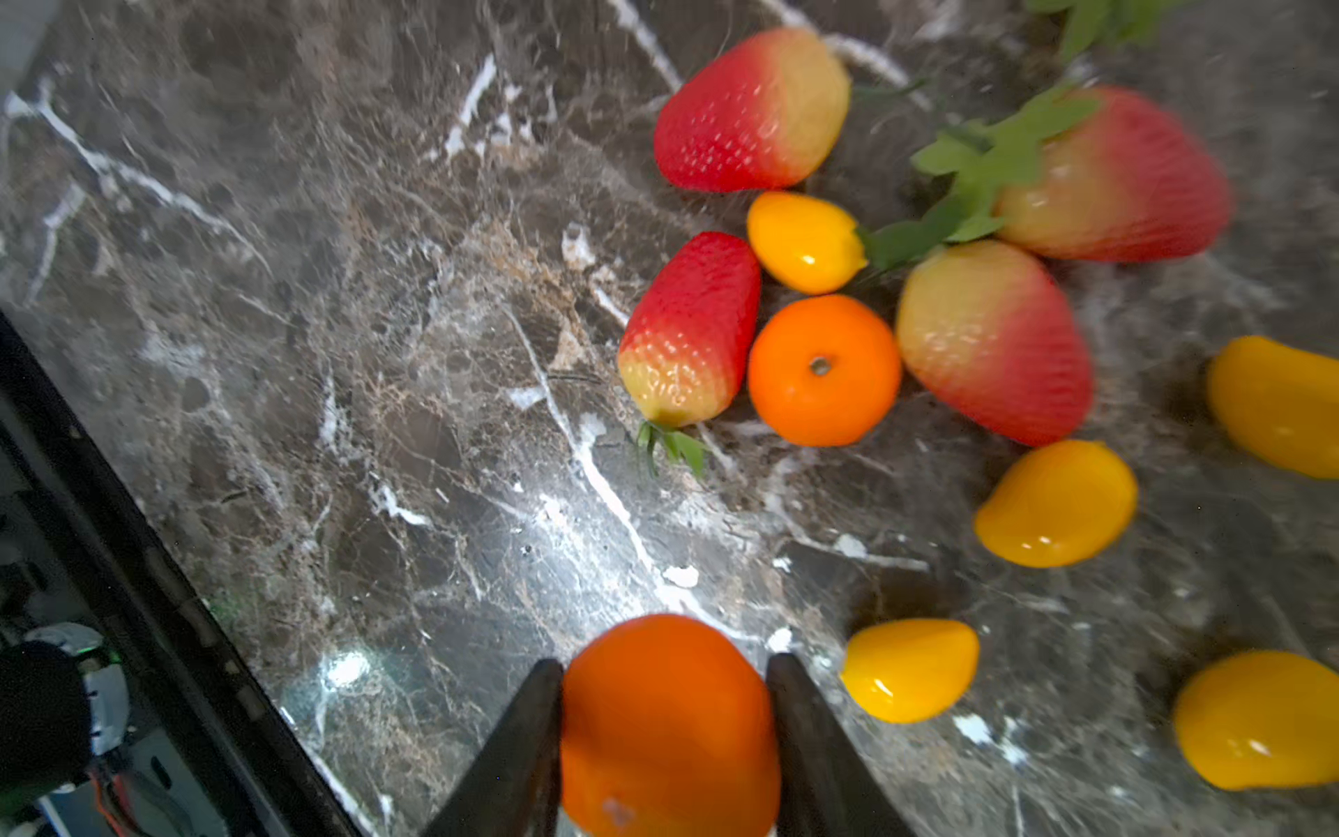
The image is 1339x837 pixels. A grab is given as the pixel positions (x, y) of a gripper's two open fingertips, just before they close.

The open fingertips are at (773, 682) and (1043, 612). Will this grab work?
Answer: Yes

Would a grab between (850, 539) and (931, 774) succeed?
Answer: Yes

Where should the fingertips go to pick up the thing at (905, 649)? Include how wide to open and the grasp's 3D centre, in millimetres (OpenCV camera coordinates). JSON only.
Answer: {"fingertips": [[881, 576], [920, 729]], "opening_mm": 46, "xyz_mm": [73, 71, 148]}

